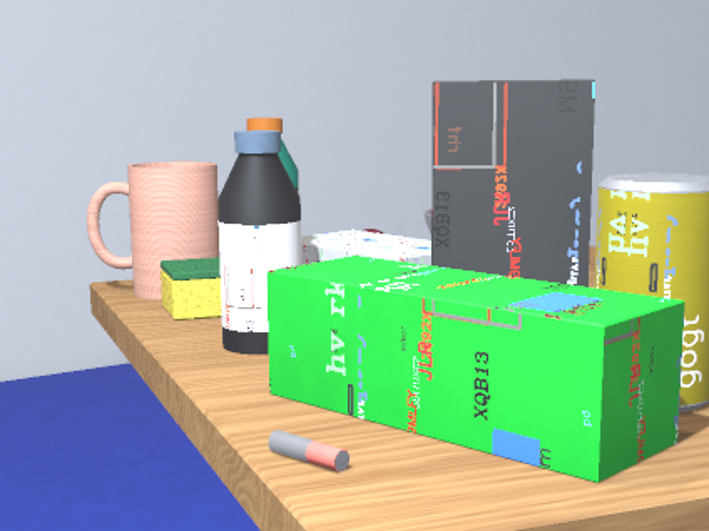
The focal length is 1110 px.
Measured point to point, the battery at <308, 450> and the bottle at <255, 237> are 9.0 inches apart.
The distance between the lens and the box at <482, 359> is 20.5 inches.
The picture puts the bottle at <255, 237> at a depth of 27.9 inches.
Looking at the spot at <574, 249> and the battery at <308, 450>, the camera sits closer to the battery at <308, 450>.
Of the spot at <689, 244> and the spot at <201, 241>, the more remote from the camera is the spot at <201, 241>.
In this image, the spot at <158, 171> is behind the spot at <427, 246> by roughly 4.8 inches.
